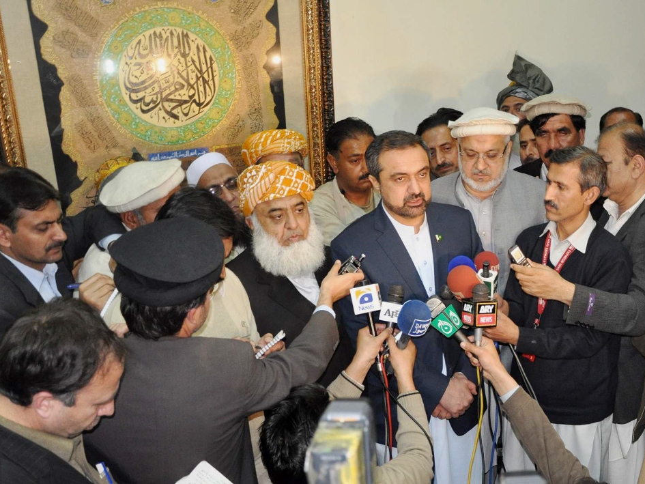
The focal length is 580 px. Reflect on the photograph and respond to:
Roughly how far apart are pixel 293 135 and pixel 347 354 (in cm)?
174

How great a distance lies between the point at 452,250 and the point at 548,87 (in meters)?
2.79

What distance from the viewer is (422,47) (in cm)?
479

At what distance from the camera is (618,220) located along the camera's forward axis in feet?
9.91

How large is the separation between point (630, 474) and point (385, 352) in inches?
62.2

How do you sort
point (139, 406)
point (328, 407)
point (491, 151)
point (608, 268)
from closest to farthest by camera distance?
1. point (328, 407)
2. point (139, 406)
3. point (608, 268)
4. point (491, 151)

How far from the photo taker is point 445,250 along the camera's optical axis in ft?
9.39

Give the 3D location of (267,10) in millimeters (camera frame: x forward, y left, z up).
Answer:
(4058, 383, 1621)

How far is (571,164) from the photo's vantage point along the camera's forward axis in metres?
2.74

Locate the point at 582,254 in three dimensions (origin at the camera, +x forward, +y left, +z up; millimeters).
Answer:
(2691, -1200, -57)

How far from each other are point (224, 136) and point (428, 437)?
2.75 meters

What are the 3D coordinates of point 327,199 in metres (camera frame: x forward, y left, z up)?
(4.04, -0.03, 0.30)

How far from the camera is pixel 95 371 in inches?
59.5

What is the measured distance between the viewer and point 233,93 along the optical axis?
405 centimetres

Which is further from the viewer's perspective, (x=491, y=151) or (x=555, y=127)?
(x=555, y=127)

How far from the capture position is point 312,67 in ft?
14.0

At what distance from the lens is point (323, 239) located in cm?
309

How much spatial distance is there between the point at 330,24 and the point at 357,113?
70 cm

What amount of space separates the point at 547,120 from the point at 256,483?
10.5 feet

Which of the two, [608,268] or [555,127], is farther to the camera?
[555,127]

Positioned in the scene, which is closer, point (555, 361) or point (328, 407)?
point (328, 407)

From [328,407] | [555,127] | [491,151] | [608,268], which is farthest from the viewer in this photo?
[555,127]

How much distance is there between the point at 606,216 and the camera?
10.6 ft
